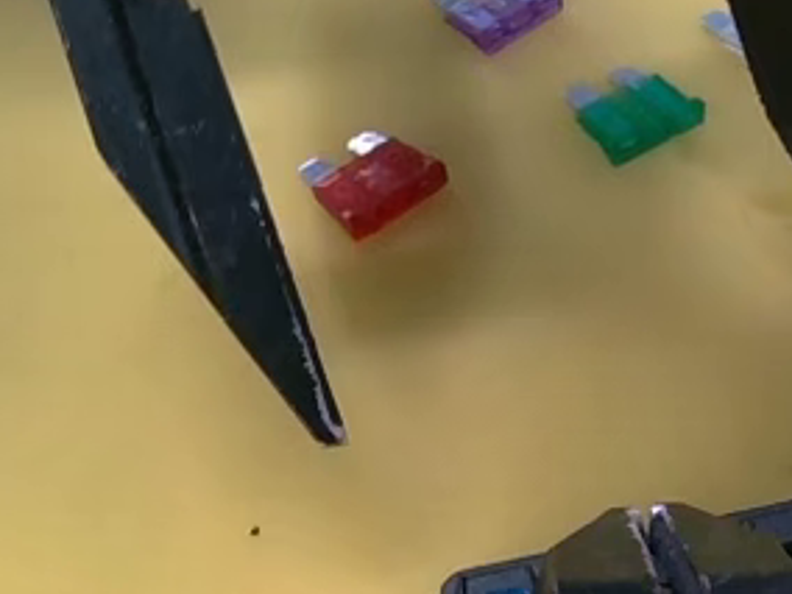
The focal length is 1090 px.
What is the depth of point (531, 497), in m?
0.149
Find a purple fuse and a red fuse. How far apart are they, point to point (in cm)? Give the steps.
Purple fuse: at (492, 9), depth ≈ 19.7 cm
Red fuse: at (389, 177), depth ≈ 17.4 cm
Gap in the image plane ≈ 4.0 cm
Depth gap = 19.7 − 17.4 = 2.3 cm
Total distance = √(gap in the image plane² + depth gap²) = √(4.0² + 2.3²) = 4.6 cm
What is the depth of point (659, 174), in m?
0.181
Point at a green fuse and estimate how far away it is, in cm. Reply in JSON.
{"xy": [642, 112], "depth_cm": 18.4}
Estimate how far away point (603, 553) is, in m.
0.086
